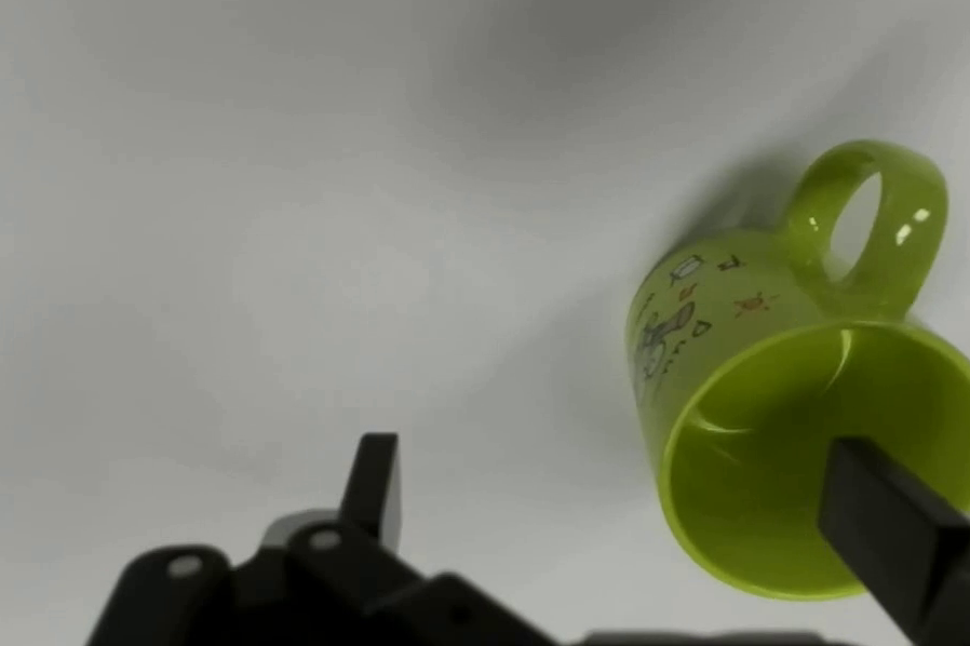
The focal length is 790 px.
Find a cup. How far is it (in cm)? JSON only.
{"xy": [787, 362], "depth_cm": 27.9}
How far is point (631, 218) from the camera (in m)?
0.275
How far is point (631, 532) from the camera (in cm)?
33.0
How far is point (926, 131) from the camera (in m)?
0.256
